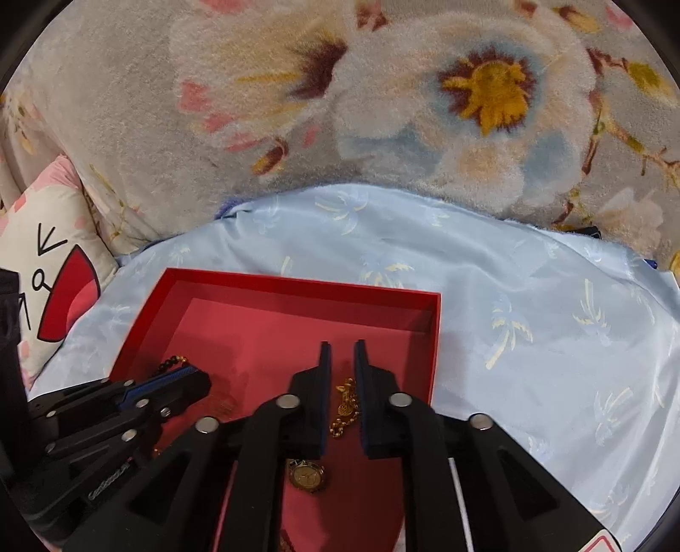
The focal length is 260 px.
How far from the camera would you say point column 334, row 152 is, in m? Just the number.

0.205

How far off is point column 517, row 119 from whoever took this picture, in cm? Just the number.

13.0

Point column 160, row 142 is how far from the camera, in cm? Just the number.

20.3

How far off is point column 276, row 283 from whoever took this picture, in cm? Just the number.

18.0

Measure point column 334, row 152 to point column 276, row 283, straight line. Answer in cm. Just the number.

12.2

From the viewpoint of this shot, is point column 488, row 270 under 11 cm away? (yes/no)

no

